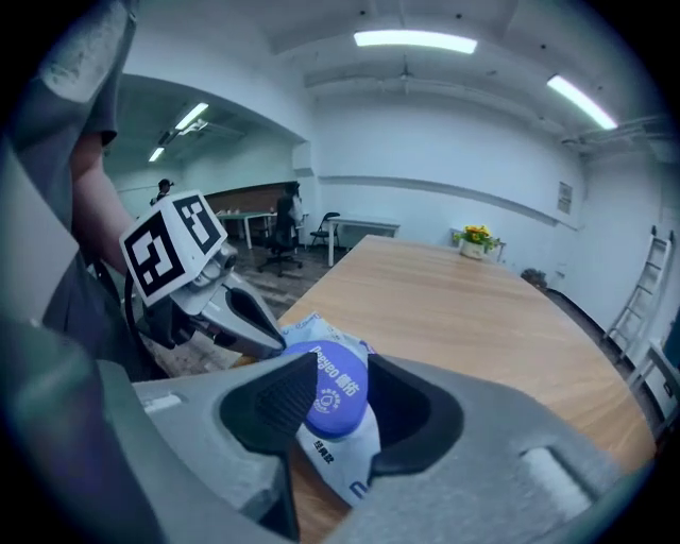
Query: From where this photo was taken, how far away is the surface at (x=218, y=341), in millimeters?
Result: Roughly 125 millimeters from the viewpoint.
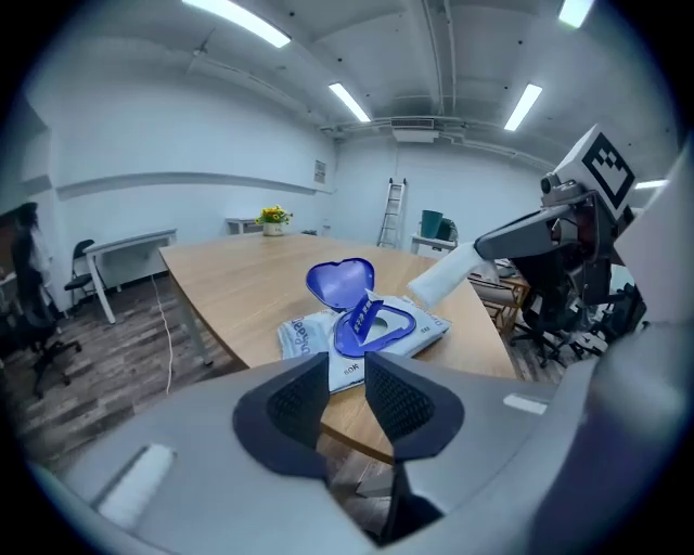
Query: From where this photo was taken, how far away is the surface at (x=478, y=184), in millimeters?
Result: Roughly 2847 millimeters from the viewpoint.
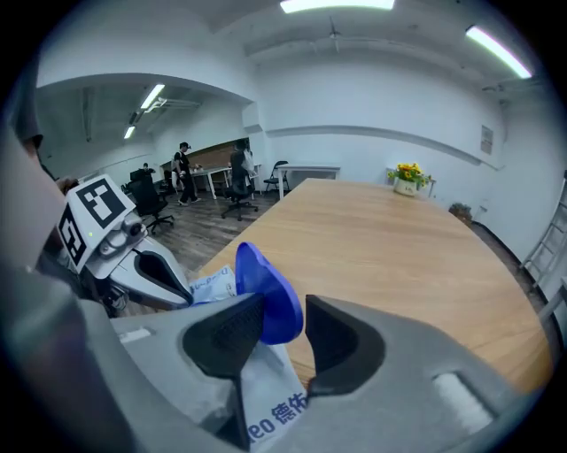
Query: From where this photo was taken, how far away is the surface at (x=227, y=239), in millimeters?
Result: Roughly 1598 millimeters from the viewpoint.
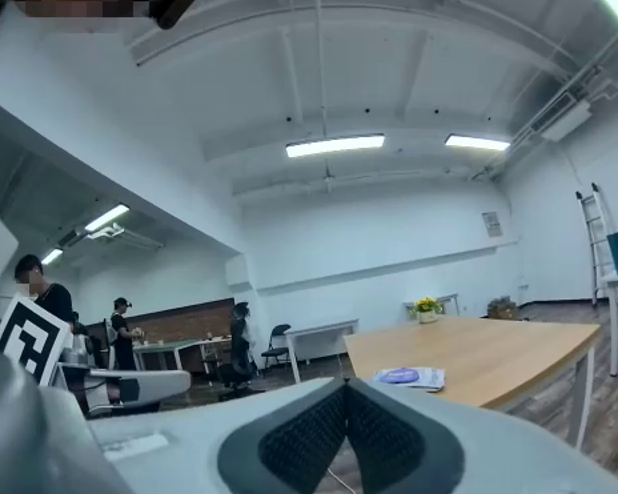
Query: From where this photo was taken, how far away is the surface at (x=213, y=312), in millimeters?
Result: Roughly 3456 millimeters from the viewpoint.
